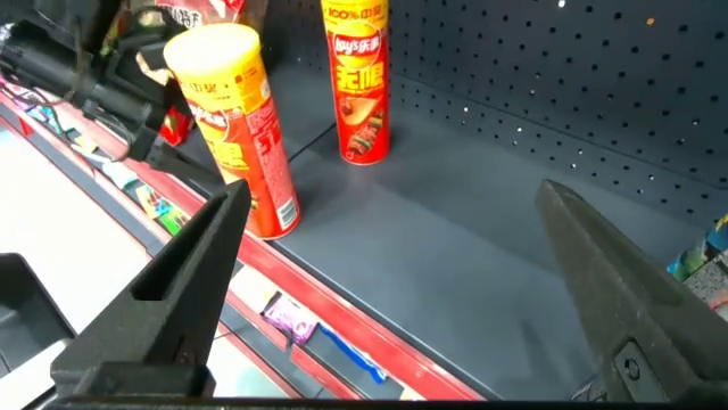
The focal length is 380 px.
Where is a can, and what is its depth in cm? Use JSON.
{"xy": [218, 70], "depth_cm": 26.0}
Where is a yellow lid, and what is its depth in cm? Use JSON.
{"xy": [216, 46], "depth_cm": 27.3}
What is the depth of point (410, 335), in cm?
33.5
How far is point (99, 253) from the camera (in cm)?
146.0
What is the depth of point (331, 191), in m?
0.456
